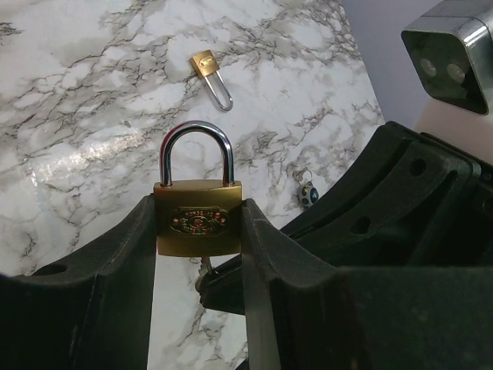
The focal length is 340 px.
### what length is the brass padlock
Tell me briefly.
I make the brass padlock about 5.8 cm.

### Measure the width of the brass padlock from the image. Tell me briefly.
Around 3.5 cm, I'd say.

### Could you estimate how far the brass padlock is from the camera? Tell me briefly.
I'd estimate 14.0 cm.

